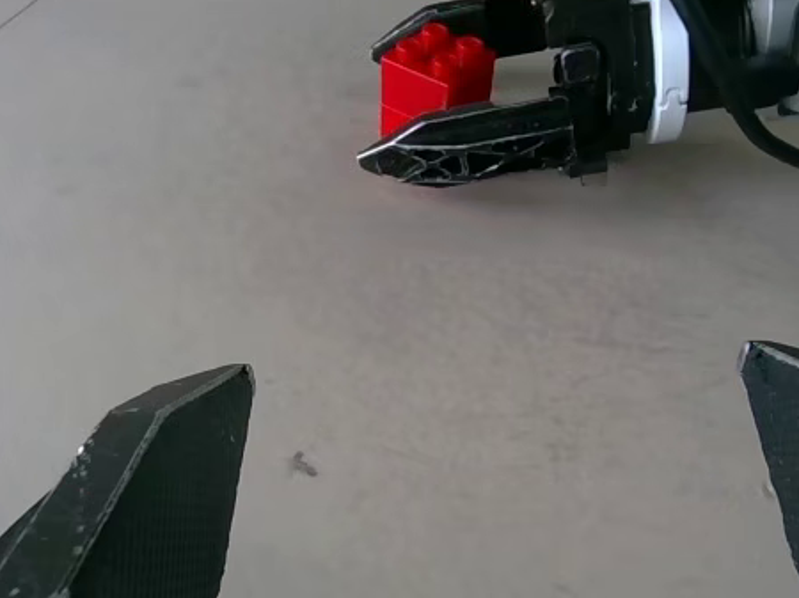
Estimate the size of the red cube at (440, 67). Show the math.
Physical size ≈ 4.2 cm
Edge pixels: (381, 88), (492, 50)
Size in the image = √((492 − 381)² + (88 − 50)²) = 117 px
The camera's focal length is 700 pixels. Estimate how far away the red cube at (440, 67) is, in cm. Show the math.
Distance = focal length × physical size / size in the image = 700 × 4.2 / 117 = 25.1 cm
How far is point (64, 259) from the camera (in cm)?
22.7
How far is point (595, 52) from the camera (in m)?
0.221
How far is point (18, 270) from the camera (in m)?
0.223
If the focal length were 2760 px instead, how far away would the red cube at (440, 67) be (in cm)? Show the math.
Distance = focal length × physical size / size in the image = 2760 × 4.2 / 117 = 99.1 cm
